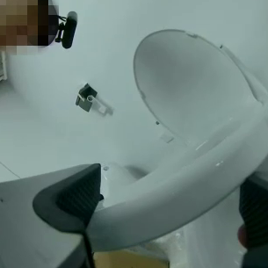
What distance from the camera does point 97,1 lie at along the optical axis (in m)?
0.544

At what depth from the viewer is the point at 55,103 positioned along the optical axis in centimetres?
139.9

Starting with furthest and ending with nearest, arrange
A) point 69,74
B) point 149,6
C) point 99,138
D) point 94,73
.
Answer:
point 99,138, point 69,74, point 94,73, point 149,6

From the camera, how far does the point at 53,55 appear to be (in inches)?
38.08

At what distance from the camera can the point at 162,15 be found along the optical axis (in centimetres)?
47.2

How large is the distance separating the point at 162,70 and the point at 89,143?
4.505 ft

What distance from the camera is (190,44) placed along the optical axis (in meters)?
0.308

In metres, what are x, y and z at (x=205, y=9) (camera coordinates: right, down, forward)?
(0.291, -0.556, 0.366)

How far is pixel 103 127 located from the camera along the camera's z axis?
1.268m

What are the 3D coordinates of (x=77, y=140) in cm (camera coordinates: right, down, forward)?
(-70.1, 8.9, 169.1)

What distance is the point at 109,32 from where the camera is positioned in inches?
25.50

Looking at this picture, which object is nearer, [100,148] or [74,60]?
[74,60]

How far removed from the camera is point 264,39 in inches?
12.38

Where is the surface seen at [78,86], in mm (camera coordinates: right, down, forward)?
(-438, -344, 978)

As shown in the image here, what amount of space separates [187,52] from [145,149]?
0.974 meters

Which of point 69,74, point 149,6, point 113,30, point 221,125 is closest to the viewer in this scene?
point 221,125

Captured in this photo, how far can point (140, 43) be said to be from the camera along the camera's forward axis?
399mm

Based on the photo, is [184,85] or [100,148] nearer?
[184,85]

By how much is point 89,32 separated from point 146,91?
2.026 ft

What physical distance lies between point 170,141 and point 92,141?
0.894 meters

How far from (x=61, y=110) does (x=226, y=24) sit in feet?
5.328

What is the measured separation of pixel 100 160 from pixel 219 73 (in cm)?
170.7
